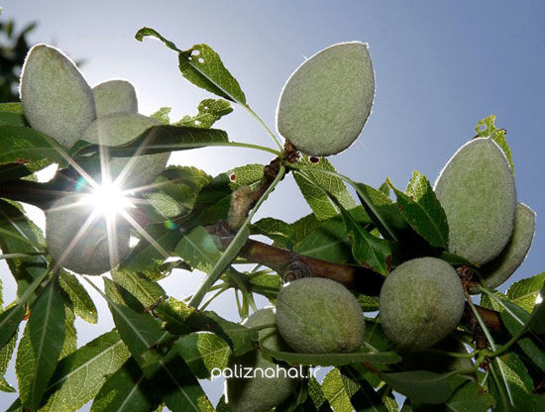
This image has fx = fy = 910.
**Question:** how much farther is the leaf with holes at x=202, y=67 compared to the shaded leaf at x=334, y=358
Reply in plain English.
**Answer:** Around 6.1cm, I think.

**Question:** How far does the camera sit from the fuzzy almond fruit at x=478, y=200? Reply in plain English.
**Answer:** Roughly 27.1cm.

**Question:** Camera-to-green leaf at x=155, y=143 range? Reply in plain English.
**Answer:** Close to 25.7cm.

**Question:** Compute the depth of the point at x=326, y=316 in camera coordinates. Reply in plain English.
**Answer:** It's about 24.7cm away.

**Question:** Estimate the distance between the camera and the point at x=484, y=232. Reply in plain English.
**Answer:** 27.1cm from the camera.

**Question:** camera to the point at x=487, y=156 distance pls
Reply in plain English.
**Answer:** Somewhere near 27.6cm.

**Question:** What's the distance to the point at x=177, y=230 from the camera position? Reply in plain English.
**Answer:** It's roughly 26.6cm from the lens.

